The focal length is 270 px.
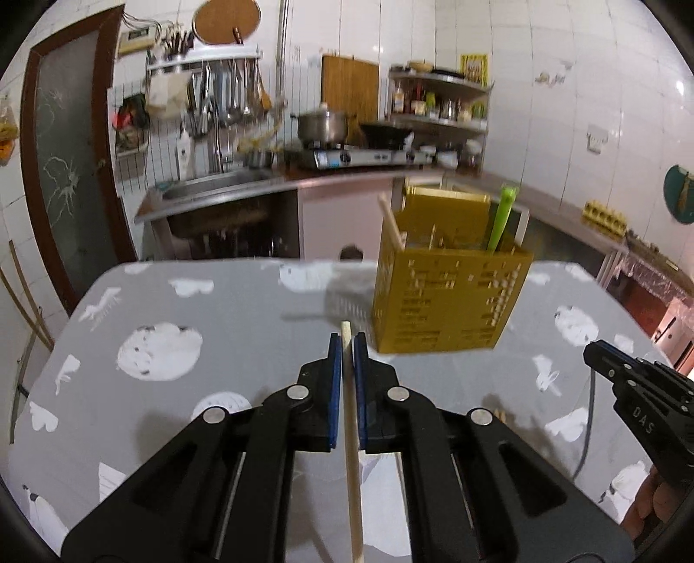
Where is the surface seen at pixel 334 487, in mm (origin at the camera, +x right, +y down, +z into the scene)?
(-10, 165, 160)

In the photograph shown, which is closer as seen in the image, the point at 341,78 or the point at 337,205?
the point at 337,205

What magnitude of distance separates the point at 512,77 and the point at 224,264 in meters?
2.09

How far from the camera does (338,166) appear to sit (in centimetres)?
109.0

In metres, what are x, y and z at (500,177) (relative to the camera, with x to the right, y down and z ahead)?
(1.051, -0.673, 1.534)

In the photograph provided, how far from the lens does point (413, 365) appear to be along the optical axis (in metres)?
0.27

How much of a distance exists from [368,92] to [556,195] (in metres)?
1.44

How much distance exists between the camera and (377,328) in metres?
0.30

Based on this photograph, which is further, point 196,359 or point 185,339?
point 185,339

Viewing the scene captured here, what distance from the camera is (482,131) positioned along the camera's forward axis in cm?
156.2

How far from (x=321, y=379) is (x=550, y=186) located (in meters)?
1.95

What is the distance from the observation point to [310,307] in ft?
1.12

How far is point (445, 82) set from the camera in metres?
1.44

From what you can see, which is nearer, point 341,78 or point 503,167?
point 341,78

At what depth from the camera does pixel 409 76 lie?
56.14 inches

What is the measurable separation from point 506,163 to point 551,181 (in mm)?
371

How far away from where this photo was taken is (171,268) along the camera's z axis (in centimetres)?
39.5
